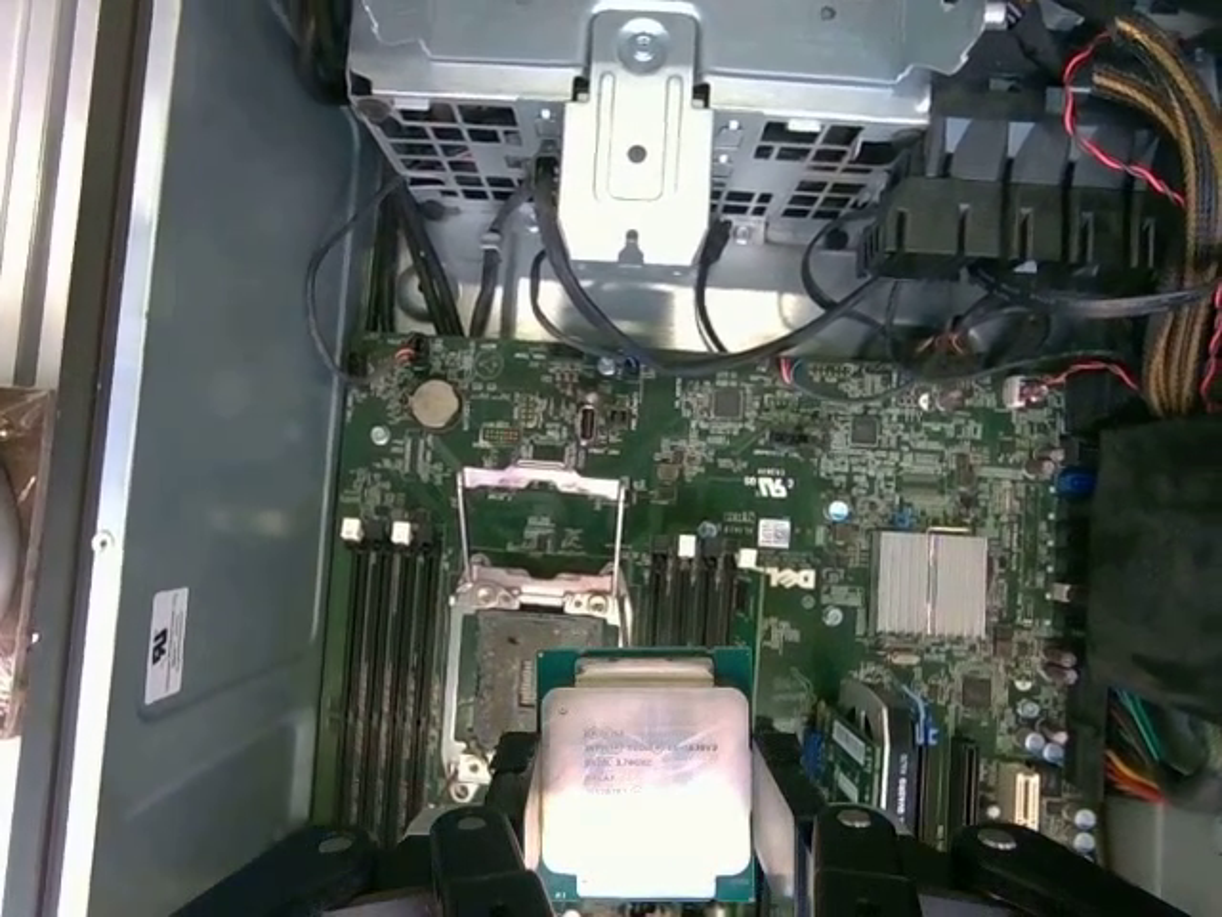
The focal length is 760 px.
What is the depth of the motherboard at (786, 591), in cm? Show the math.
Real size: about 30.2 cm
Edges: (330, 588), (1052, 594)
Apparent size = sqrt((1052 - 330)^2 + (594 - 588)^2) = 722 px
Distance from the camera = focal length * real size / apparent size = 760 * 30.2 / 722 = 31.8 cm
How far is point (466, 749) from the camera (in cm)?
31.0
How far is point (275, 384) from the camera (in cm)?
26.4
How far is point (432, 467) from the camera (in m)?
0.32
